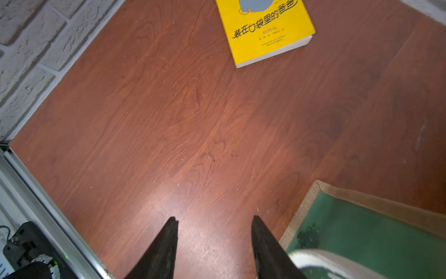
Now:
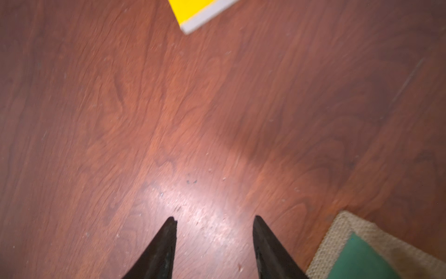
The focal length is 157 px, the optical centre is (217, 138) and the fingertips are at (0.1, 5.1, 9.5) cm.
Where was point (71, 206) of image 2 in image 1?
[147, 162]
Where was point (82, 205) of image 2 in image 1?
[157, 162]
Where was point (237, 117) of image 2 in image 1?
[265, 124]
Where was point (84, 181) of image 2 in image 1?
[162, 147]
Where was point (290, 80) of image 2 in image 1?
[295, 109]
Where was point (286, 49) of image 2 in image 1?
[294, 94]
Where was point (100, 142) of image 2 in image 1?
[179, 124]
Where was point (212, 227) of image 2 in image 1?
[242, 184]
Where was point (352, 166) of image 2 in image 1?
[322, 157]
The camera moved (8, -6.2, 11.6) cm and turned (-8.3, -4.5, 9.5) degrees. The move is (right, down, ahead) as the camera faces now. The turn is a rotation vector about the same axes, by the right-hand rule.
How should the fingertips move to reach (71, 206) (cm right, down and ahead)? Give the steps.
Match in image 1: (147, 162)
Lens distortion: small
With the camera's turn undone = (147, 162) rotated by (8.3, 4.5, -9.5) degrees = (165, 148)
Parallax in x = 165 − 71 = 94 px
Pixels from centre = 165 − 217 = -52 px
Depth = (focal length × move right − pixels from centre × move ahead) ÷ parallax = (157 × 8 − (-52) × 11.6) ÷ 94 = (1256 − (-603.2)) ÷ 94 = 1859.2 ÷ 94 = 19.8 cm
Right of the camera ≈ -18.6 cm
Down from the camera ≈ 8.1 cm
From the fingertips = (right, down, depth) − fingertips = (-18.6, 8.1, 19.8) − (0.1, 5.1, 9.5) = (-18.7, 3.0, 10.3) cm
Between the fingers? no
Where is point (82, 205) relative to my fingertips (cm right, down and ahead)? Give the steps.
Match in image 1: (157, 162)
Lens distortion: small
With the camera's turn undone = (157, 162) rotated by (8.3, 4.5, -9.5) degrees = (174, 147)
Parallax in x = 174 − 82 = 92 px
Pixels from centre = 174 − 217 = -43 px
Depth = (focal length × move right − pixels from centre × move ahead) ÷ parallax = (157 × 8 − (-43) × 11.6) ÷ 92 = (1256 − (-498.8)) ÷ 92 = 1754.8 ÷ 92 = 19.1 cm
Right of the camera ≈ -16.5 cm
Down from the camera ≈ 7.6 cm
From the fingertips = (right, down, depth) − fingertips = (-16.5, 7.6, 19.1) − (0.1, 5.1, 9.5) = (-16.6, 2.5, 9.6) cm
Between the fingers? no
